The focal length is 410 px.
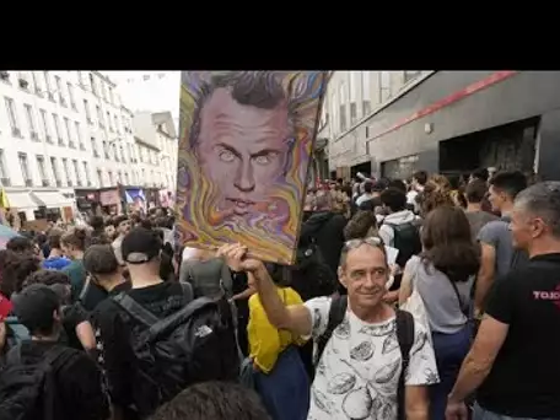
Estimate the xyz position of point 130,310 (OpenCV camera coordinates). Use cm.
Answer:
(-85, 57, 229)

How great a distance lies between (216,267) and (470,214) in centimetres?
232

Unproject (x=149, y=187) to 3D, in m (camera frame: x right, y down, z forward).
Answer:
(-17.32, -3.00, 53.59)

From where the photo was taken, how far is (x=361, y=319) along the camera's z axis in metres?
1.90

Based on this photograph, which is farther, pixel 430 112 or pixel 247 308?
pixel 430 112

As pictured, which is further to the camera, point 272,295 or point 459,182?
point 459,182

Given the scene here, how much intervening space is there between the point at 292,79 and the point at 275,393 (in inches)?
68.8

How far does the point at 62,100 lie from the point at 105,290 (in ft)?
117

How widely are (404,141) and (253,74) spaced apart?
1284 cm

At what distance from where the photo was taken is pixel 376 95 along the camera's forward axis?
1711 centimetres

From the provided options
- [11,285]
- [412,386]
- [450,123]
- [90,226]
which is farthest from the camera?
[450,123]

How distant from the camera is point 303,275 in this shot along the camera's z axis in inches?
131

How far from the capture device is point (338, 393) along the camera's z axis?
185 centimetres

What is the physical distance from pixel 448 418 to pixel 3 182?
27981 millimetres

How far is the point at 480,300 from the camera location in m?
2.74

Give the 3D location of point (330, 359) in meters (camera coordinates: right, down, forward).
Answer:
(0.23, 0.68, 1.88)

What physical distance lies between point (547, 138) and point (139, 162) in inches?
1971

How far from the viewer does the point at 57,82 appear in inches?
1300

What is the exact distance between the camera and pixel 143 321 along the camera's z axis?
7.42 feet

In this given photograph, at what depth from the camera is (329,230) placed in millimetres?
4688

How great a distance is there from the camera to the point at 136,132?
57653 mm

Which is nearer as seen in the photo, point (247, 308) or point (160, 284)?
point (160, 284)

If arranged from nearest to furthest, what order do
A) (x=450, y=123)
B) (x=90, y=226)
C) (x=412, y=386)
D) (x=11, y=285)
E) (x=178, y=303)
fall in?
(x=412, y=386)
(x=178, y=303)
(x=11, y=285)
(x=90, y=226)
(x=450, y=123)
